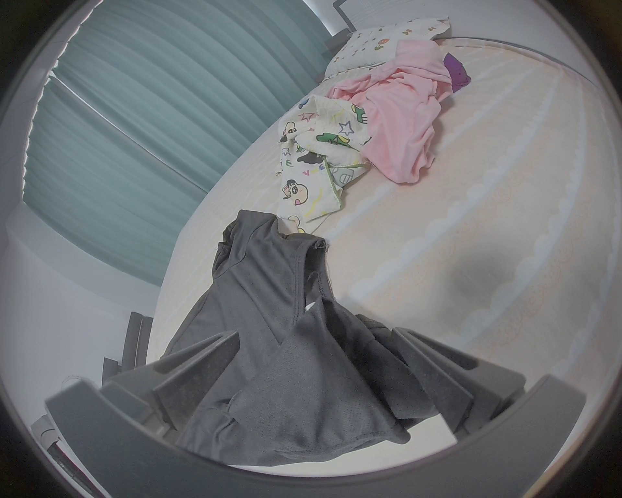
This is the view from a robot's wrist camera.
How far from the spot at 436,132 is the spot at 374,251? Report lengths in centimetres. Approximately 19.0 cm.
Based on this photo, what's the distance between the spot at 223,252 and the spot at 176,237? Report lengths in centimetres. About 192.1 cm apart.
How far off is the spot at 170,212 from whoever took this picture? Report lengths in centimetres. Looks like 140.8 cm.
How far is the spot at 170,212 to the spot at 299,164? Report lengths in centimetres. Around 187.5 cm.
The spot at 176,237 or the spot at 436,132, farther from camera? Probably the spot at 176,237.
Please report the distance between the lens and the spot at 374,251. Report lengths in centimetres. Maybe 15.3 cm.
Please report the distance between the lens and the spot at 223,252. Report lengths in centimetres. It's 31.4 cm away.
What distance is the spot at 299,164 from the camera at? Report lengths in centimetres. Roughly 22.6 cm.
